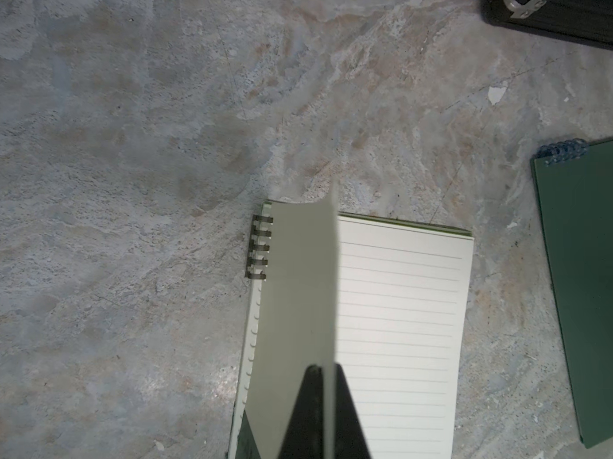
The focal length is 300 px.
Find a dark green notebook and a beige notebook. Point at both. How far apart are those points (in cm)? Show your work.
Dark green notebook: pixel (605, 185), depth ≈ 29.3 cm
Beige notebook: pixel (392, 307), depth ≈ 24.7 cm
Offset in the image plane ≈ 24.1 cm
Depth offset = 29.3 - 24.7 = 4.6 cm
Total distance = √(offset in the image plane² + depth offset²) = √(24.1² + 4.6²) = 24.5 cm
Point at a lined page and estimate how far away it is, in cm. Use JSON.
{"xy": [404, 275], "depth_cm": 24.9}
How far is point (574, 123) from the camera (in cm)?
29.0
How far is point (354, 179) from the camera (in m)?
0.242
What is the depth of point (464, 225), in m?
0.264
